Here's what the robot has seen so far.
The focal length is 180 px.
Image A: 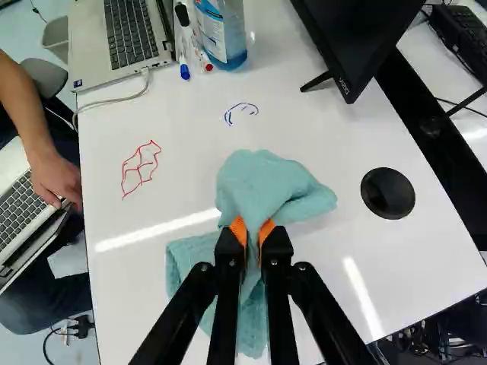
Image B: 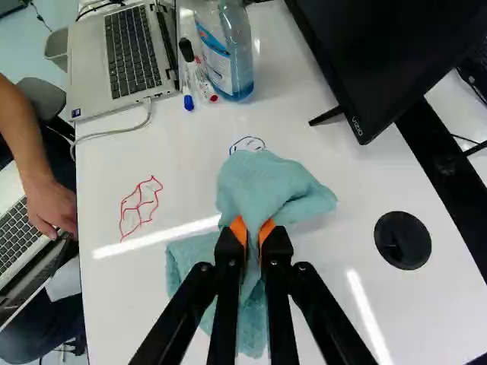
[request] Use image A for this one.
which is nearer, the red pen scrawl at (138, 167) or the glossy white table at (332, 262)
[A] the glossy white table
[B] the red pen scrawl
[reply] A
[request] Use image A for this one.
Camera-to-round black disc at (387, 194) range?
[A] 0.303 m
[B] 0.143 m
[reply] A
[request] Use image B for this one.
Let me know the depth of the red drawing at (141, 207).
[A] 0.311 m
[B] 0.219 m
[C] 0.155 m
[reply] A
